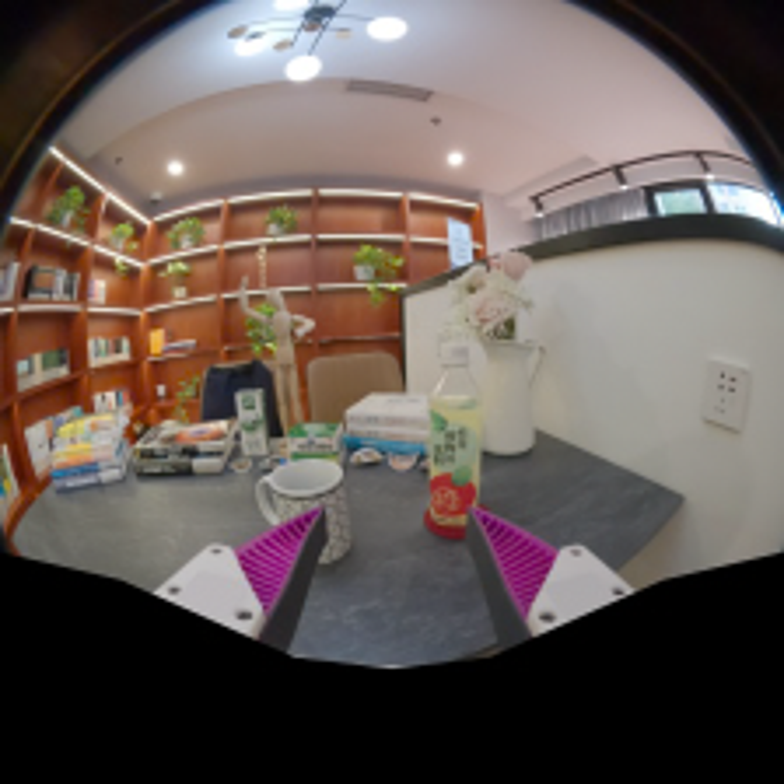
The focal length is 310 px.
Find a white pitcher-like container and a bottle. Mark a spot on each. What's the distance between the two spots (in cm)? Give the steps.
White pitcher-like container: at (509, 372), depth ≈ 50.2 cm
Bottle: at (456, 407), depth ≈ 30.1 cm
Gap across the image ≈ 14.4 cm
Depth gap = 50.2 - 30.1 = 20.1 cm
Total distance = sqrt(gap across the image^2 + depth gap^2) = sqrt(14.4^2 + 20.1^2) = 24.7 cm
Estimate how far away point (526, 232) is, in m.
2.571
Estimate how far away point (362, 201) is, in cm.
234.7
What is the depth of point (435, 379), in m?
1.192
